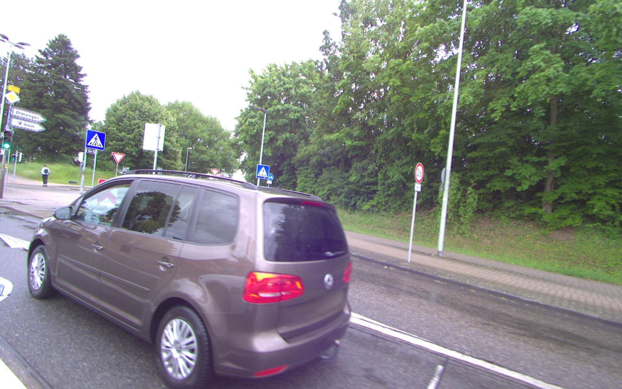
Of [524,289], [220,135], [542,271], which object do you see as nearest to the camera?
[524,289]

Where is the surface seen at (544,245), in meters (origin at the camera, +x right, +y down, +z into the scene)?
(9.82, 1.71, 13.56)

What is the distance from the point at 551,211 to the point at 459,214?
3.88 meters

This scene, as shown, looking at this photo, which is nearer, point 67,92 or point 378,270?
point 378,270

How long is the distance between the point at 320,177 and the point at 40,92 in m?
46.7

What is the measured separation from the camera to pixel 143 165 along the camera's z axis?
5089 centimetres

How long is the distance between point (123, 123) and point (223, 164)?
3193 centimetres

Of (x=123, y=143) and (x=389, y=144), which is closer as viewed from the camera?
(x=389, y=144)

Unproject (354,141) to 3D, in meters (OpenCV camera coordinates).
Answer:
(2.54, -3.60, 19.38)

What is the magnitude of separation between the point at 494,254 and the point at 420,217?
4.92 m

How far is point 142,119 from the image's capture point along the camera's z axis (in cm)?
4972

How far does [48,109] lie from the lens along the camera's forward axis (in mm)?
46039

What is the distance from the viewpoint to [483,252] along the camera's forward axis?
13897 millimetres

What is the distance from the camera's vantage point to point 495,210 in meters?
16.4

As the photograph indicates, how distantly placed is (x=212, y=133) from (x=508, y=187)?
70.8 metres

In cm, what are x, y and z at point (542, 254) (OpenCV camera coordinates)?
(945, 205, 1313)

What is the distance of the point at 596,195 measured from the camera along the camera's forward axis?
13.2 meters

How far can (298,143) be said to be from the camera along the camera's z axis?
3005 cm

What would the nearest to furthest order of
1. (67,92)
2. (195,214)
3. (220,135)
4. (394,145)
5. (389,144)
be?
(195,214)
(394,145)
(389,144)
(67,92)
(220,135)

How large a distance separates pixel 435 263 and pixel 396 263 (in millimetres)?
1715

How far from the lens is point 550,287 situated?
27.8 feet

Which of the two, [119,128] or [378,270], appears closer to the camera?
[378,270]

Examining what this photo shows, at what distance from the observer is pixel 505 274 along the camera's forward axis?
9605 mm
